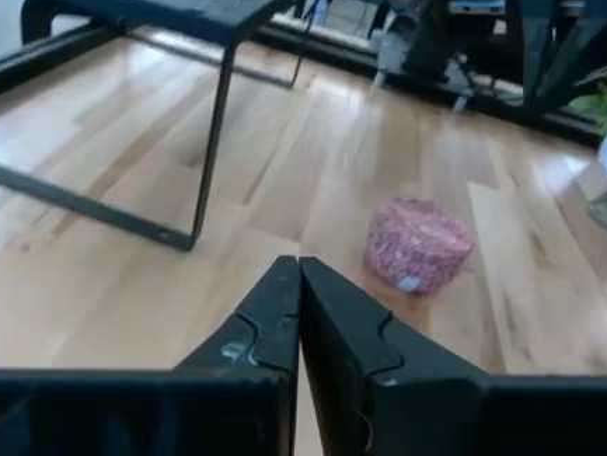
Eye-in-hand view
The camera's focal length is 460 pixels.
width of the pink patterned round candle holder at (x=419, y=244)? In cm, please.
It's about 5.9 cm across.
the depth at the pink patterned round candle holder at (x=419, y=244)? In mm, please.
Somewhere near 267 mm.
